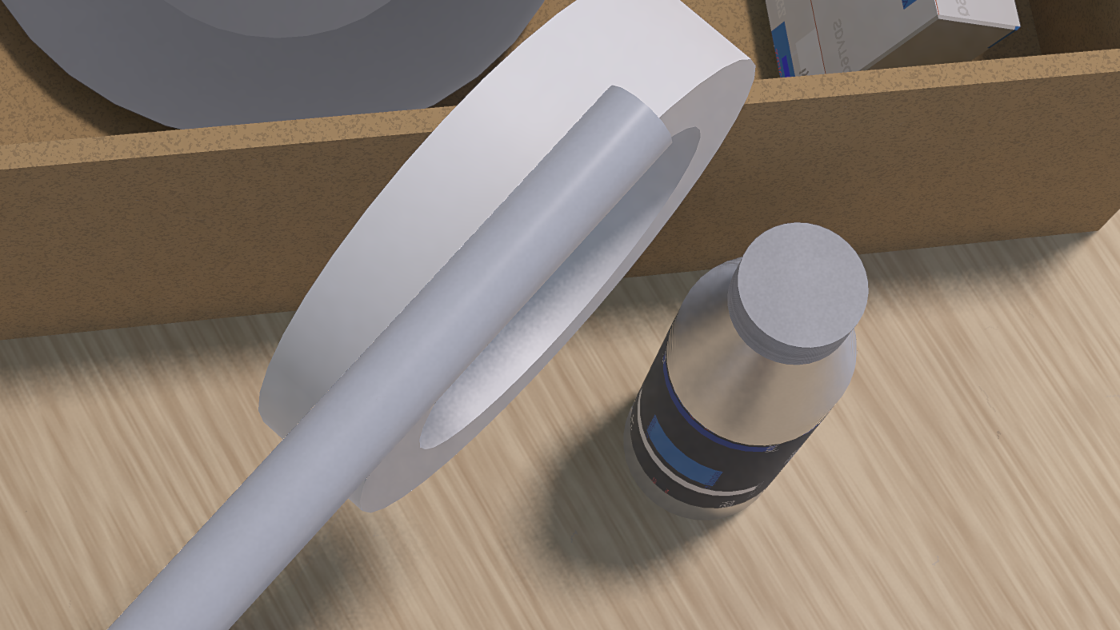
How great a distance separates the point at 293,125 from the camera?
0.477m

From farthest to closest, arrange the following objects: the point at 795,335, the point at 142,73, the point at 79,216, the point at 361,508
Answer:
the point at 142,73, the point at 79,216, the point at 795,335, the point at 361,508

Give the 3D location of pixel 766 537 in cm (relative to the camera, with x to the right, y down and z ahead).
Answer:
(5.9, 6.4, 58.1)

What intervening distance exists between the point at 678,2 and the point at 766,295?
11.8cm

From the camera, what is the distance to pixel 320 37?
60.9 cm

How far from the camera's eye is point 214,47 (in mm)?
601

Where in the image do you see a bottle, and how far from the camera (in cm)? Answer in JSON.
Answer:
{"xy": [747, 372], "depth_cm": 47.6}

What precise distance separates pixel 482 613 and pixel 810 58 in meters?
0.188

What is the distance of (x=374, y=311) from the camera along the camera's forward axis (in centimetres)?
32.1

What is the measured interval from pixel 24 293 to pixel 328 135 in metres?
0.117

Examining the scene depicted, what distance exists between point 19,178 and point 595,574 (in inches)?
7.81

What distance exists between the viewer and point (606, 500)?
0.580 meters

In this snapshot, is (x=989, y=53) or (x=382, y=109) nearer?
(x=382, y=109)

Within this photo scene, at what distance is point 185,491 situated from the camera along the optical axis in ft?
1.863

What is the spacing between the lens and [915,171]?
0.552m

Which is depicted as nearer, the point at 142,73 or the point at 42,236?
the point at 42,236

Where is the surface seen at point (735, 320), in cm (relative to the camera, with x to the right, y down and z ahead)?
(4.0, 0.1, 46.5)

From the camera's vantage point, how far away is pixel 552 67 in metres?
0.323
